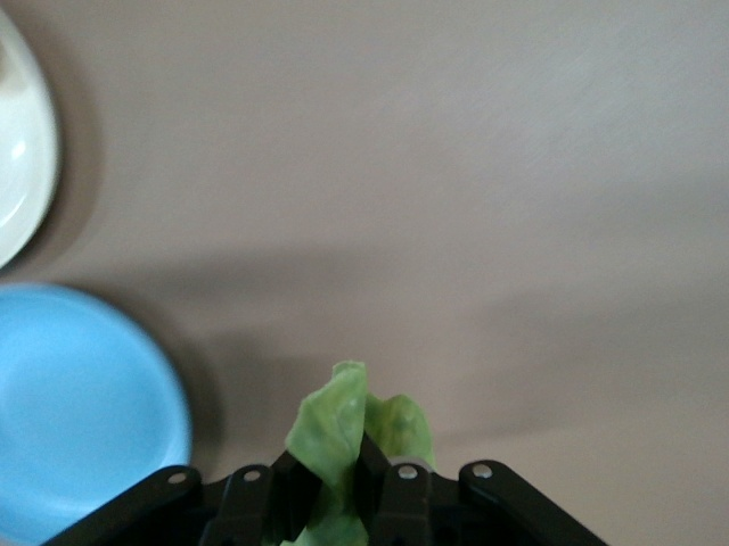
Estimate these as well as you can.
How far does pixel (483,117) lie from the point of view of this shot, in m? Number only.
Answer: 0.270
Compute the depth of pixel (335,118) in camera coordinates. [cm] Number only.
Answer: 27.5
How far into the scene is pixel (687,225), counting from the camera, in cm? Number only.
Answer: 27.6
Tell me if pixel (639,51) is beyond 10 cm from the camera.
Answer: Yes
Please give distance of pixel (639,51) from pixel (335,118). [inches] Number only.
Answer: 7.3
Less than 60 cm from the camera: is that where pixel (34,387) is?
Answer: Yes
